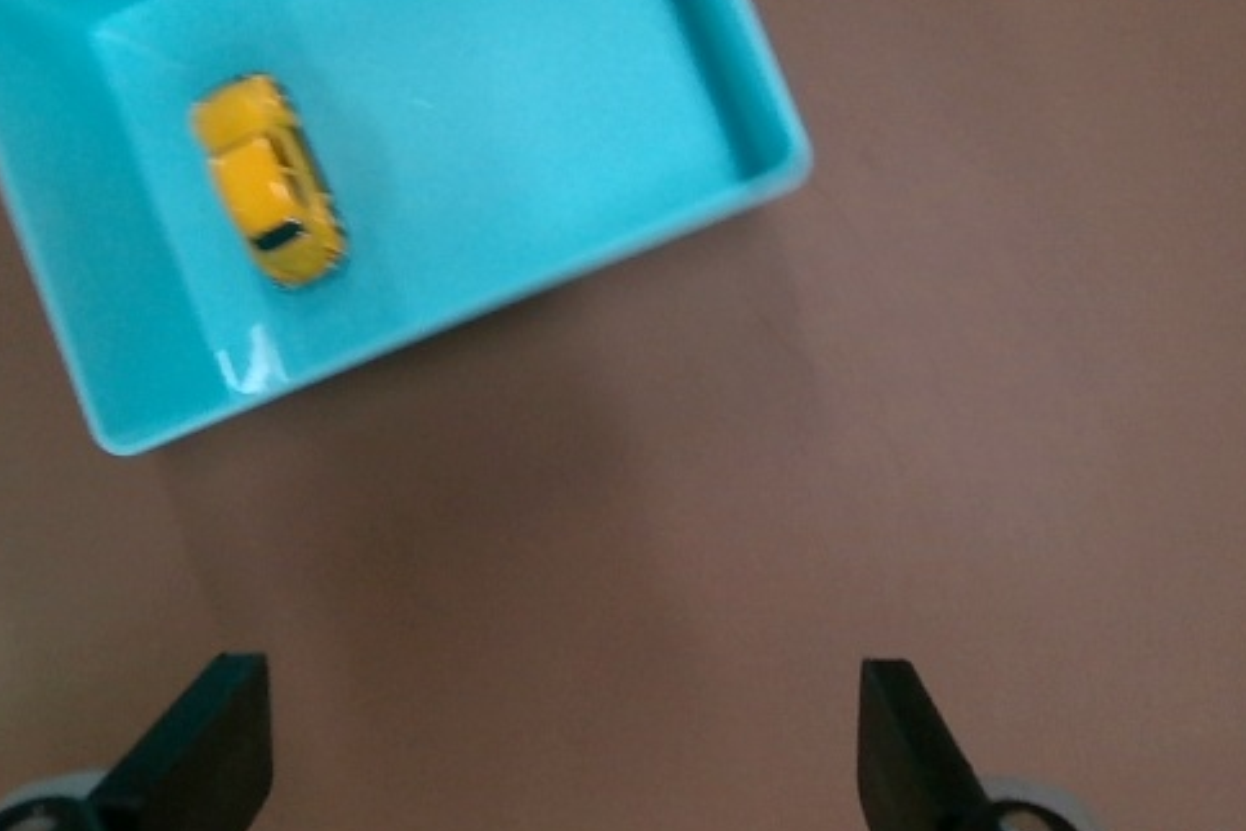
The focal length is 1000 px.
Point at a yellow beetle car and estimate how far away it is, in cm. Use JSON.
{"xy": [266, 173], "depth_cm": 47.6}
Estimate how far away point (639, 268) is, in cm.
50.1
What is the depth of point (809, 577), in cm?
49.4
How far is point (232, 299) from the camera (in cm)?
51.8
